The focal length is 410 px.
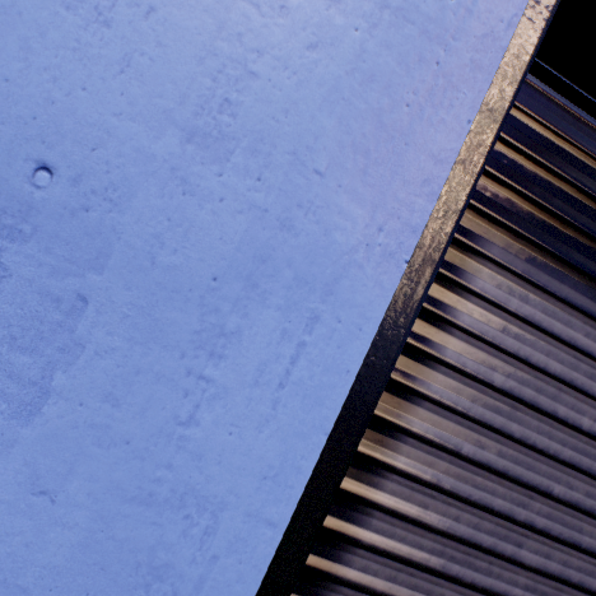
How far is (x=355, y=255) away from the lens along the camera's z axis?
101 cm

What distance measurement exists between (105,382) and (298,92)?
807 millimetres

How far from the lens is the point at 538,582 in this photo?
4.90ft

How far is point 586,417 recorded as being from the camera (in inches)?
60.1

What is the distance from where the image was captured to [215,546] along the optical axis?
96 centimetres

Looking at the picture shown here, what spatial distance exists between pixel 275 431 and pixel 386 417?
546 mm

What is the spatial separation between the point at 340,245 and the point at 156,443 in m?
0.63

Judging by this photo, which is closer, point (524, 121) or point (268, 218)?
point (268, 218)

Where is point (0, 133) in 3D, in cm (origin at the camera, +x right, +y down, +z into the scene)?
(-62, -34, 87)

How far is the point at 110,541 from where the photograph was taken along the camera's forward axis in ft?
3.00

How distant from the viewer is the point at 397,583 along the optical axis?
54.9 inches

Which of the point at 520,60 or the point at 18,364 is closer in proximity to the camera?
the point at 18,364

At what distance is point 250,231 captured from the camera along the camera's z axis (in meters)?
0.96

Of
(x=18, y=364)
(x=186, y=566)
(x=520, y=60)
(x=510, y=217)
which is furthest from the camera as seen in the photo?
(x=510, y=217)

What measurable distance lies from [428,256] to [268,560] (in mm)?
848

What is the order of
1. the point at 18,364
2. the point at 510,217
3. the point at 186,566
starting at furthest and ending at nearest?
the point at 510,217
the point at 186,566
the point at 18,364

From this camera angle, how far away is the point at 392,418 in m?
1.39

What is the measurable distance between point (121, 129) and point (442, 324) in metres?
1.13

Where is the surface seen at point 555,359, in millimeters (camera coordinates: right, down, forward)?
(967, 232, 1501)

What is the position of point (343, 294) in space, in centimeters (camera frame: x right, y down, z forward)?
(11, -1, 101)

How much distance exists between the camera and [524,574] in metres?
1.48

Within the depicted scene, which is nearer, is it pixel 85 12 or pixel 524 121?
pixel 85 12

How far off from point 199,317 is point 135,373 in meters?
0.19
